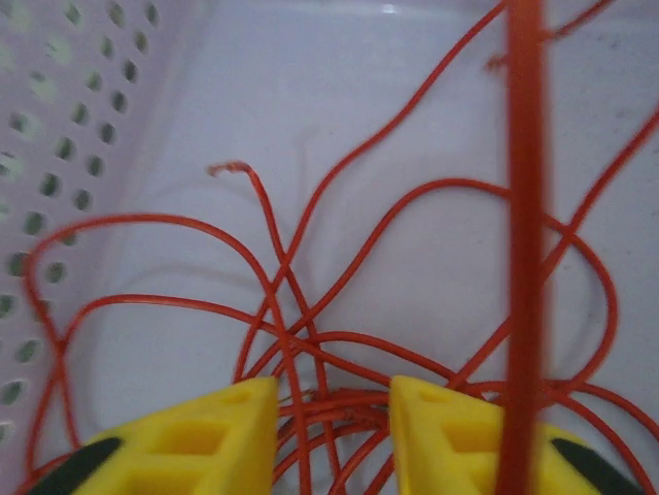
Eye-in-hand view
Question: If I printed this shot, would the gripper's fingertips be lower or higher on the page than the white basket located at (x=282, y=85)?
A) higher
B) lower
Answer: B)

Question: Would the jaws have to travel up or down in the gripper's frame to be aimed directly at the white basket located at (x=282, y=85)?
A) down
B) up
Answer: B)

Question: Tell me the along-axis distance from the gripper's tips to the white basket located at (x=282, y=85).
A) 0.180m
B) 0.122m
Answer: B)

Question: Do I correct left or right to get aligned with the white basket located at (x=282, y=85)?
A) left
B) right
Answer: A)

